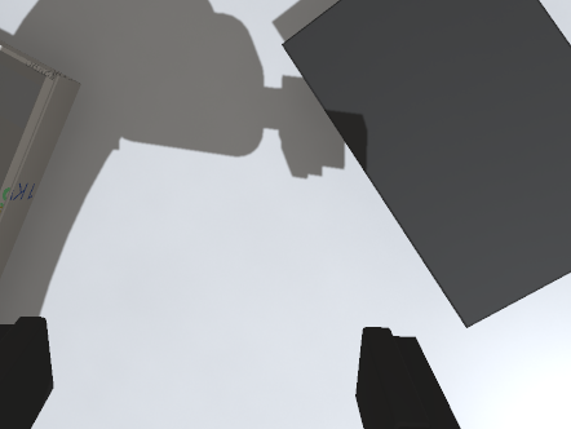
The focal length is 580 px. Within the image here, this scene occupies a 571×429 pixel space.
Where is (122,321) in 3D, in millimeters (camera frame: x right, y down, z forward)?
(-75, 49, 262)

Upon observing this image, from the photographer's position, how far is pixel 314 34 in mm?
205

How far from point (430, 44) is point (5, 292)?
0.220 m

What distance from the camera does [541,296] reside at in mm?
223

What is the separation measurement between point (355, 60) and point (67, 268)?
0.528ft

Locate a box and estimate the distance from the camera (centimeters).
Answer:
(477, 122), 19.4 centimeters

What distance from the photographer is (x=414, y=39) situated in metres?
0.198

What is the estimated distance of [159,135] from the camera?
0.254 m

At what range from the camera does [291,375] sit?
24.5 centimetres

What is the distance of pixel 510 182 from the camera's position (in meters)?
0.193

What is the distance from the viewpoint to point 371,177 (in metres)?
0.202

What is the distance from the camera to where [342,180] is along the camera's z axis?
0.237 metres

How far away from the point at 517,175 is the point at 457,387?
3.49 inches

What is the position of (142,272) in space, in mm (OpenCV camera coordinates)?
(-64, 26, 258)

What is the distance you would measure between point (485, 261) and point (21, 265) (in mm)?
207
